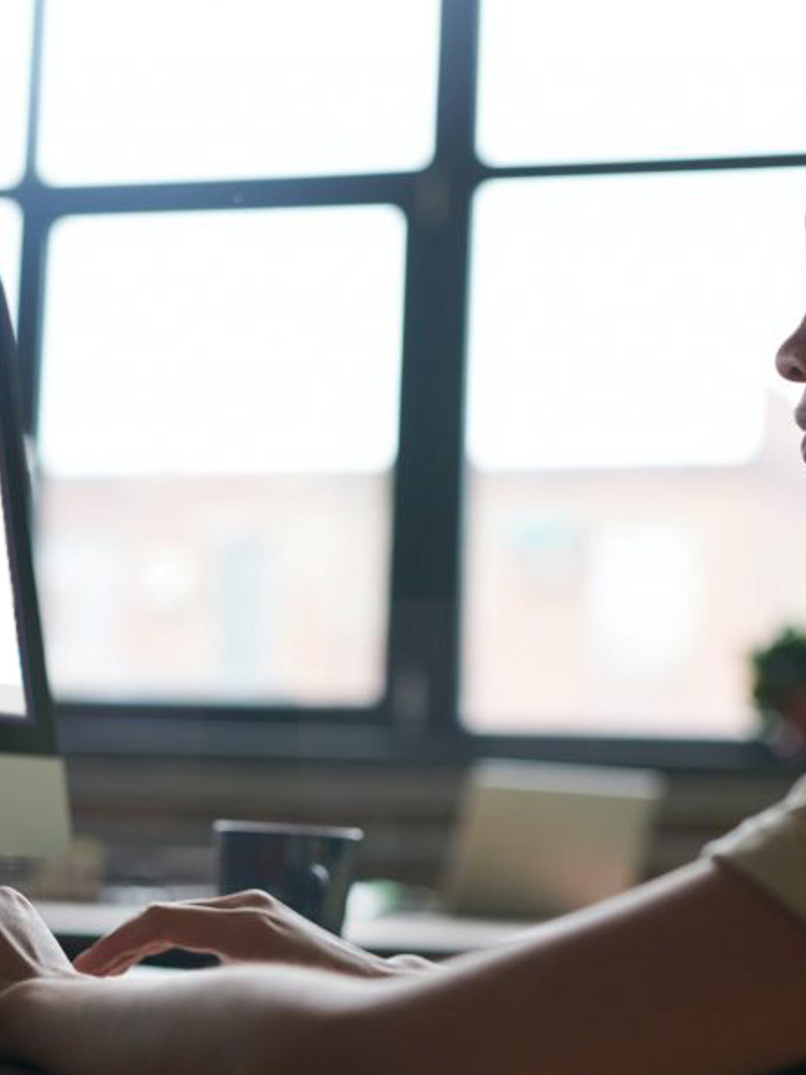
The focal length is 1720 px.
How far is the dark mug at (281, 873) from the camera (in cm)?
120.5
